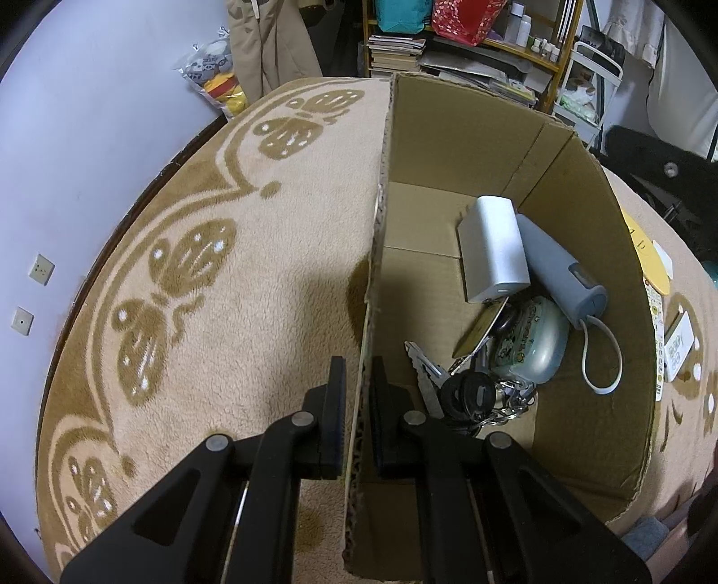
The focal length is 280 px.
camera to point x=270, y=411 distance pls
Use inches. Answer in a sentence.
It's about 7 inches away.
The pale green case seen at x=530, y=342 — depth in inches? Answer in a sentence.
I'd estimate 5 inches.
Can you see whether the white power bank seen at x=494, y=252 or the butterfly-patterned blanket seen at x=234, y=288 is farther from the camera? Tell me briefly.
Looks like the butterfly-patterned blanket.
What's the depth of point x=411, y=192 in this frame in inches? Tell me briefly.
9 inches, roughly.
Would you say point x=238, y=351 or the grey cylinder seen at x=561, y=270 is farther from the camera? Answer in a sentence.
Point x=238, y=351 is deeper.
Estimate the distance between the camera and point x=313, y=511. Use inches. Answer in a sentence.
It's about 5 inches away.
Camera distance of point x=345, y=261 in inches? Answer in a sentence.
Its depth is about 8 inches.
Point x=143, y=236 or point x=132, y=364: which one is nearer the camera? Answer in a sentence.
Point x=132, y=364 is nearer.
